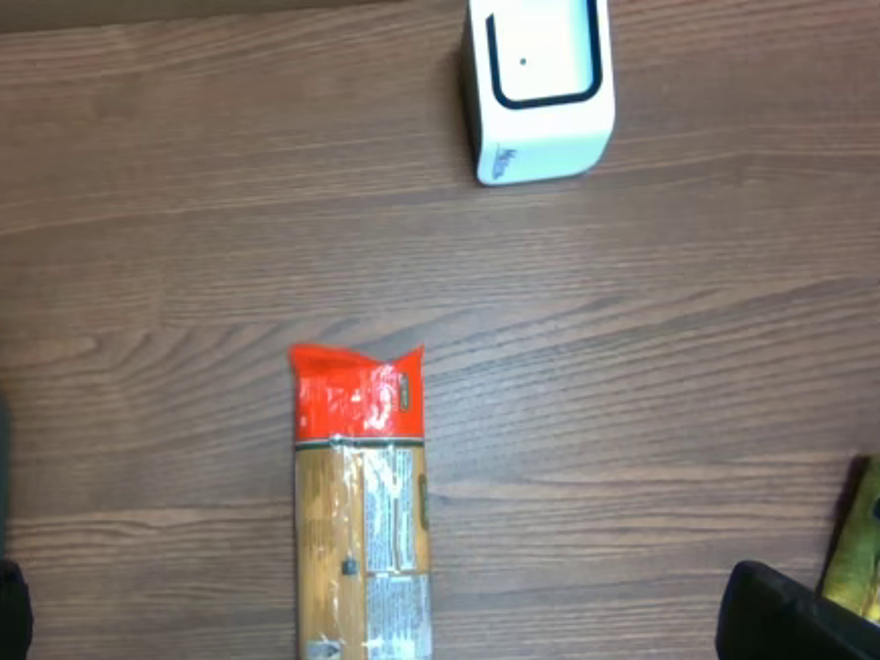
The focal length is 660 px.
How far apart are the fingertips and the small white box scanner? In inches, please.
16.8 inches
